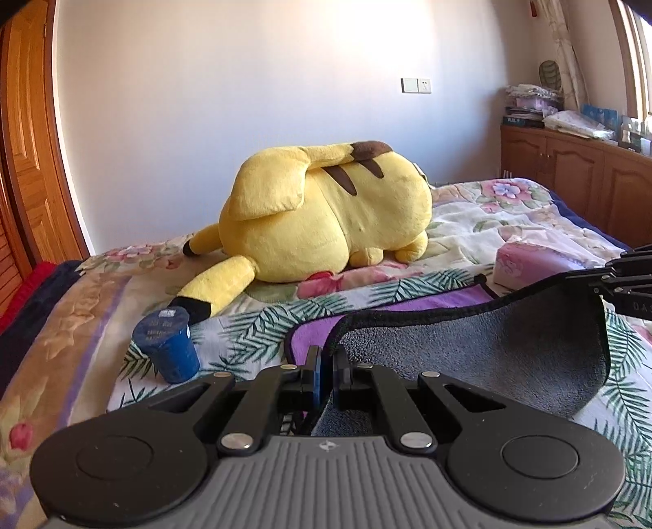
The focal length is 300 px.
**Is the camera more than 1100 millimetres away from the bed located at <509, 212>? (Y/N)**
N

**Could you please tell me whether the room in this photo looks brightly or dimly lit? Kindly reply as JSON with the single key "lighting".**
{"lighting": "bright"}

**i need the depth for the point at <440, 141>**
1455 millimetres

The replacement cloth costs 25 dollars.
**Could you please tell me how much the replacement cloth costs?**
25 dollars

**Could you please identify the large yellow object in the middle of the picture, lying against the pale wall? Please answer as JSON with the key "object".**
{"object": "plush toy"}

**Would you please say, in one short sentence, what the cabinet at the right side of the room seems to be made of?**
It seems to be made of wood.

